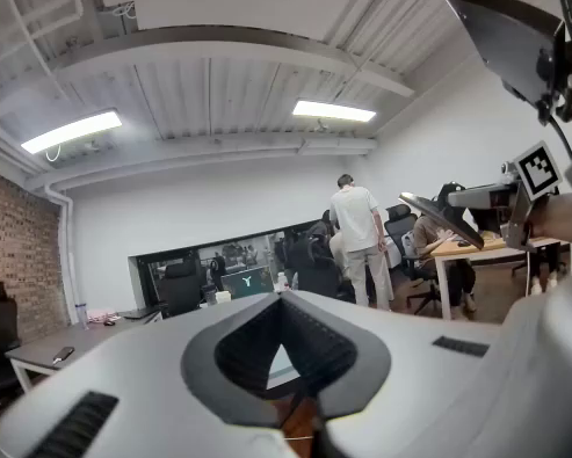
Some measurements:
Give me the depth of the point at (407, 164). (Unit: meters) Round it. Around 2.4 metres
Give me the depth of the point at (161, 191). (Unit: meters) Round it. Around 2.1 metres
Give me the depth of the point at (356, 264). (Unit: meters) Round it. Around 1.8 metres
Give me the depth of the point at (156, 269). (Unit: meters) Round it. Around 2.2 metres
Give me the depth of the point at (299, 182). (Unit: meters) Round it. Around 2.9 metres
